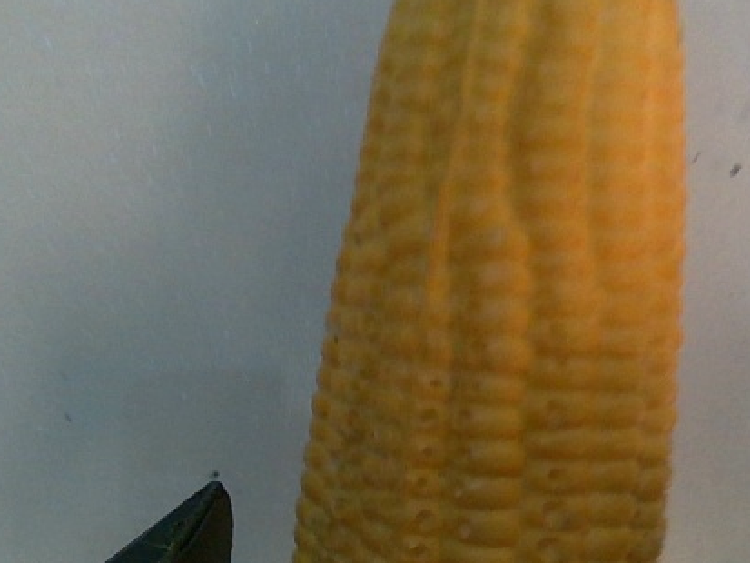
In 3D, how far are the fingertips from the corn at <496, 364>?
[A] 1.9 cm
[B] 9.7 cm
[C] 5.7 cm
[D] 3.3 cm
D

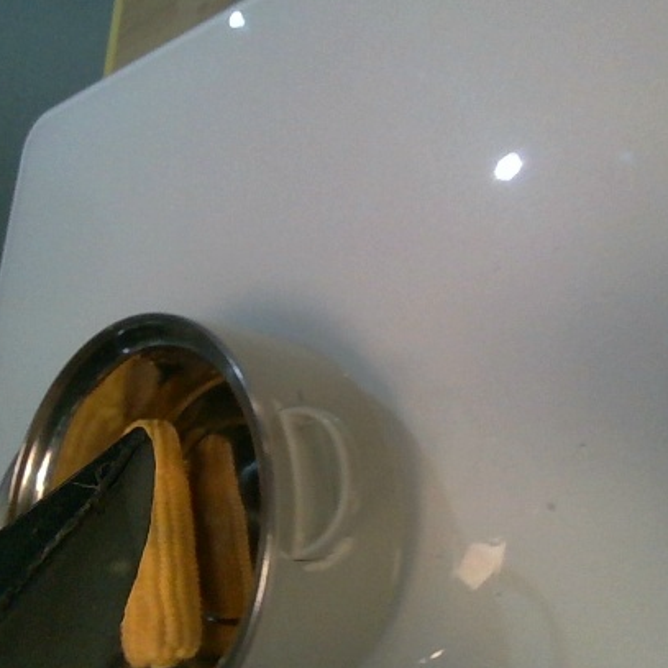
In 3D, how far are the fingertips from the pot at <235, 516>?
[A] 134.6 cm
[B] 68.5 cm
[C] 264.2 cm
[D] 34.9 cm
D

